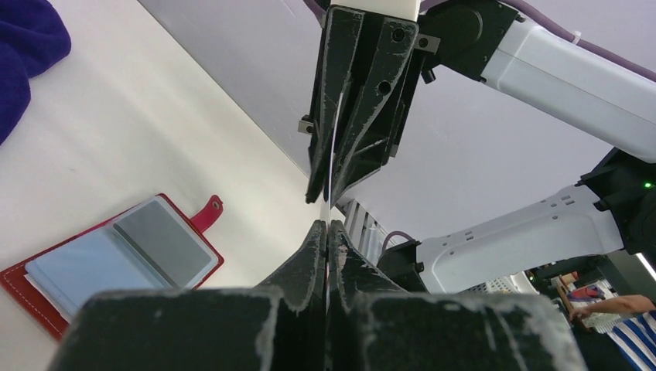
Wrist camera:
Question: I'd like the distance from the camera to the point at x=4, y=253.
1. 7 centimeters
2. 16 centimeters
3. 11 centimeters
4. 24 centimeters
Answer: 4

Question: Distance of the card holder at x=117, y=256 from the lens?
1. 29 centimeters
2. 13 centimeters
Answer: 1

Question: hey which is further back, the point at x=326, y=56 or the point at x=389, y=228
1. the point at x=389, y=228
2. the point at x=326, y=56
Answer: 1

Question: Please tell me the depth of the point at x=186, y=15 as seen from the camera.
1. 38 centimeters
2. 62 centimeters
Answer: 2

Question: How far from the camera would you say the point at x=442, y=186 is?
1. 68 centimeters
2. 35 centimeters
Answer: 1

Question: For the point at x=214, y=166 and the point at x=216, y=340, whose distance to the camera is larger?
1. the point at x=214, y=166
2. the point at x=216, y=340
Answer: 1

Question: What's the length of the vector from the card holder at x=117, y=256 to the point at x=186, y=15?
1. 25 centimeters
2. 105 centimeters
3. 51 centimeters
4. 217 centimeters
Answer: 3

